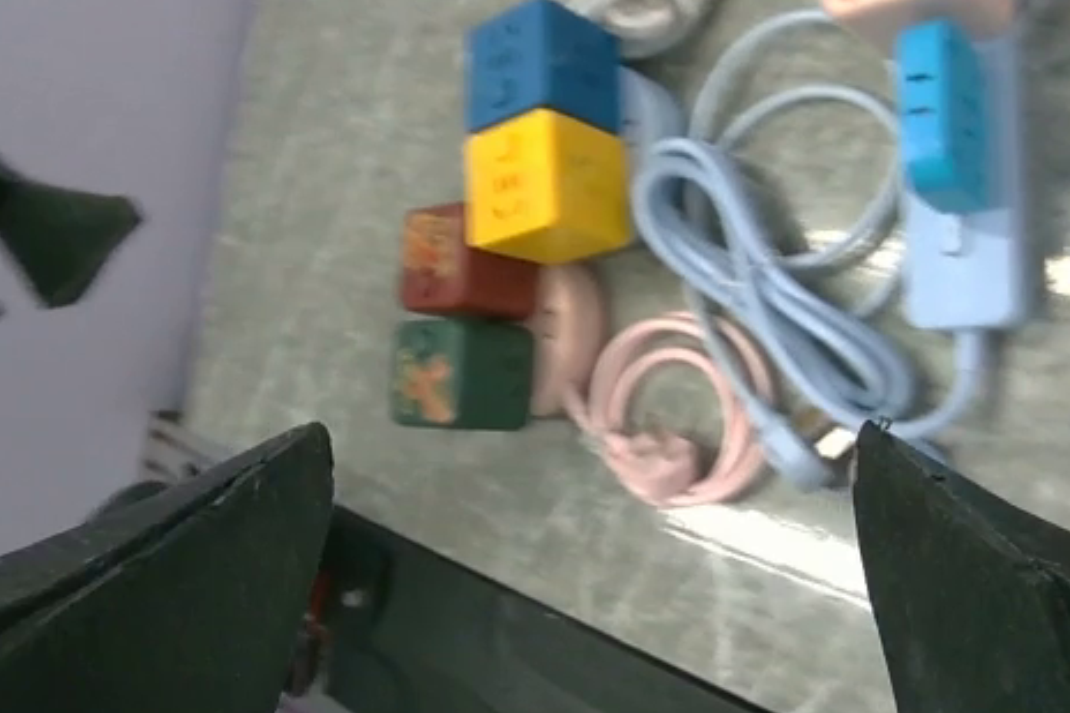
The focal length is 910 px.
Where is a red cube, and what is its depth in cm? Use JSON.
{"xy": [450, 280], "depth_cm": 46.9}
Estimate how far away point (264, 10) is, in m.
0.812
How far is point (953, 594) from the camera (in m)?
0.102
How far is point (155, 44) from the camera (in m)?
0.812
